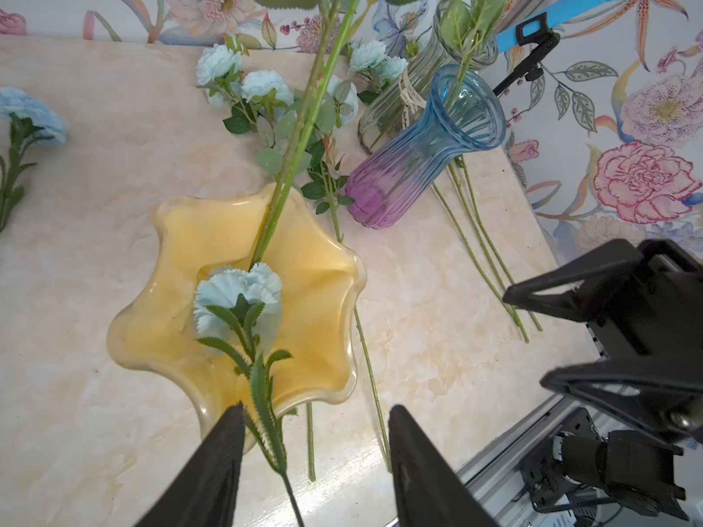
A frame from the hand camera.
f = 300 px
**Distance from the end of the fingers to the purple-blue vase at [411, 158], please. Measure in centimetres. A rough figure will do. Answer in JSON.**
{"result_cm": 34}

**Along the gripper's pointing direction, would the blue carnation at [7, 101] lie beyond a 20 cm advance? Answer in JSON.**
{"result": true}

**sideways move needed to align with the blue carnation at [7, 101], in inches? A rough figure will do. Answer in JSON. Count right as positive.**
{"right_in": -13}

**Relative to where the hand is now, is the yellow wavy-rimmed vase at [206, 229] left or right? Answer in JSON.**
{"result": "left"}

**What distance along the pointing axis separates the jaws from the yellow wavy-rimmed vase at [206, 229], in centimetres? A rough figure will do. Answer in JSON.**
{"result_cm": 11}

